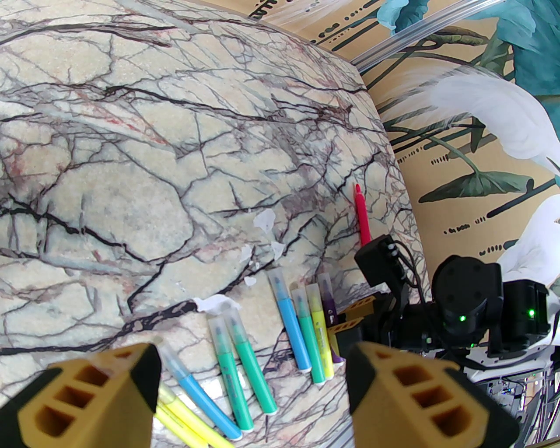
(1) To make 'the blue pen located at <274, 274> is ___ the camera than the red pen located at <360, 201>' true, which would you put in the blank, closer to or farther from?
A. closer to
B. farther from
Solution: A. closer to
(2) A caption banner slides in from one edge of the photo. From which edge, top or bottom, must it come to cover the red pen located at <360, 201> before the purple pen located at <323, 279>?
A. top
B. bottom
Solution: A. top
